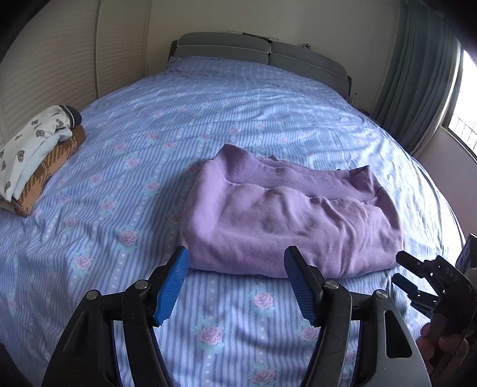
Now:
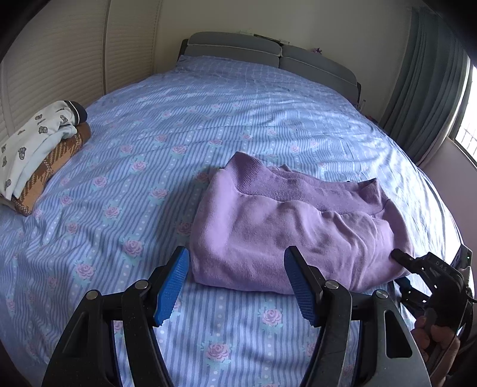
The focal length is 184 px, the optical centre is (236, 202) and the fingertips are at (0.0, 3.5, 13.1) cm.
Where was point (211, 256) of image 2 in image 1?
[199, 240]
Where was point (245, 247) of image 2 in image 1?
[232, 231]
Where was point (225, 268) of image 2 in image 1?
[212, 251]
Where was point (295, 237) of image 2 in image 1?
[281, 221]
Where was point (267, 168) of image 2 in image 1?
[255, 158]
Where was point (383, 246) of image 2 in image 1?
[373, 231]
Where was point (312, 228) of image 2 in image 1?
[299, 213]
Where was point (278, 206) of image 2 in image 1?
[265, 193]
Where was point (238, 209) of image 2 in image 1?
[226, 197]
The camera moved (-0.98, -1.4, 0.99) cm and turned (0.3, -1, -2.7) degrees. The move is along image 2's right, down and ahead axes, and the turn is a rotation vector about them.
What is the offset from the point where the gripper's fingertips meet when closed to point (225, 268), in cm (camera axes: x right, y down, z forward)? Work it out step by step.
In image 1: (212, 251)
Lens distortion: too large to triangulate
Depth by eye ≈ 15.3 cm
Right of the camera ≈ -0.9 cm
Down from the camera ≈ 5.8 cm
From the fingertips = (right, down, depth) - fingertips = (-0.9, 5.8, 15.3) - (0.0, 3.5, 13.1) = (-0.9, 2.3, 2.2) cm
Is that point where the fingertips would close? no
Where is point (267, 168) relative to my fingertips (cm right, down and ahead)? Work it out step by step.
In image 1: (255, 158)
Lens distortion: small
With the camera's turn undone = (255, 158) rotated by (-0.3, 1, 2.7) degrees = (260, 160)
Parallax in y = 160 - 168 = -8 px, too small to triangulate
Depth by eye ≈ 25.1 cm
Right of the camera ≈ 4.4 cm
Down from the camera ≈ -4.7 cm
From the fingertips = (right, down, depth) - fingertips = (4.4, -4.7, 25.1) - (0.0, 3.5, 13.1) = (4.4, -8.2, 12.0) cm
Is that point where the fingertips would close? no
